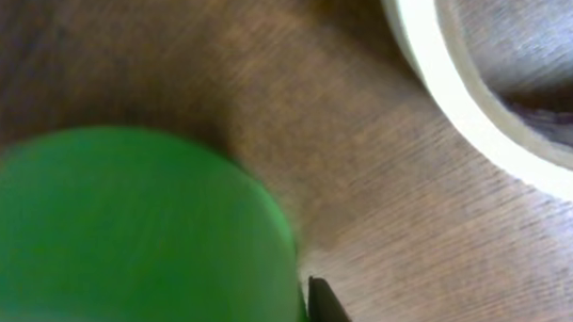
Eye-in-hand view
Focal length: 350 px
point 394,124 observed depth:
3.1 in.
which farther point 449,175 or point 486,119:
Point 449,175.
depth of point 51,30:
3.2 in.
camera range to point 259,10:
2.8 in.
point 80,38 depth (from camera):
3.2 in.
